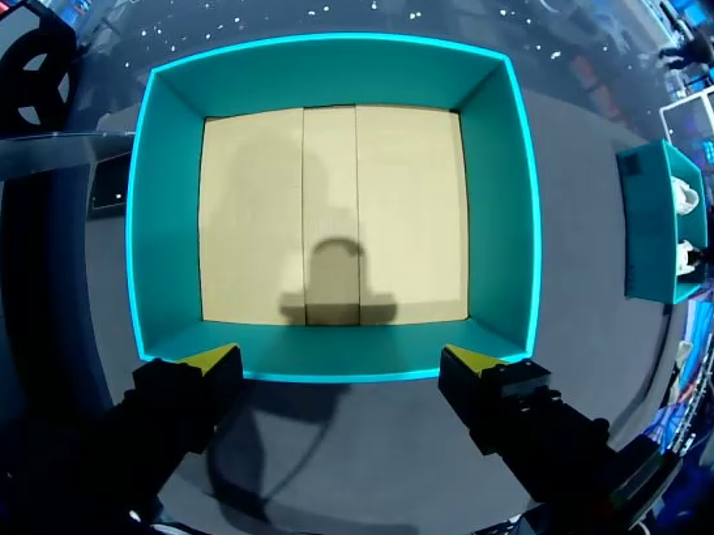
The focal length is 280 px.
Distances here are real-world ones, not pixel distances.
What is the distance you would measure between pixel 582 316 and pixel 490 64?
1.409ft

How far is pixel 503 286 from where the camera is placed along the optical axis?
0.261 m

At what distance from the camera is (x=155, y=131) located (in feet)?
0.668

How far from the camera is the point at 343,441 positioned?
0.357m

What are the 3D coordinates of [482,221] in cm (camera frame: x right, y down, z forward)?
(14.9, -5.3, 30.1)

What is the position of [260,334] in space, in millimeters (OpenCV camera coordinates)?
(-109, 77, 293)

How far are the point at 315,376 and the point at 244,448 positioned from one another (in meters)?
0.299

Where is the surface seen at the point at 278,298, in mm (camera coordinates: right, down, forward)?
(-97, 39, 333)

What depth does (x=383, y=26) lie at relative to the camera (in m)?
0.308

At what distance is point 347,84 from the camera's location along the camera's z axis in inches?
10.40

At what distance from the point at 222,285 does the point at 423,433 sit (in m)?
0.363

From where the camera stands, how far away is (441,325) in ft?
1.067

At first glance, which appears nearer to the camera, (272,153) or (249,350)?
(249,350)

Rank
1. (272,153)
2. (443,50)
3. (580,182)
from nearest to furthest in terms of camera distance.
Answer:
1. (443,50)
2. (272,153)
3. (580,182)

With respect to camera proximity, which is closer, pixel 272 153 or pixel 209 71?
pixel 209 71

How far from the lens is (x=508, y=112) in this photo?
21.1 centimetres

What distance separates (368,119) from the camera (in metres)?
0.318

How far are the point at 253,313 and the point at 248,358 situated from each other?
11.4 centimetres

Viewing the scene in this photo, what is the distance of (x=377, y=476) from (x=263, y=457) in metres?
0.191

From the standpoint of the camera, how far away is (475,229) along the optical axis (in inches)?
12.55

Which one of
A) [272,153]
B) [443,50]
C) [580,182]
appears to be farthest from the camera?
[580,182]

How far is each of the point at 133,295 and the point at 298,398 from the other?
25.2cm
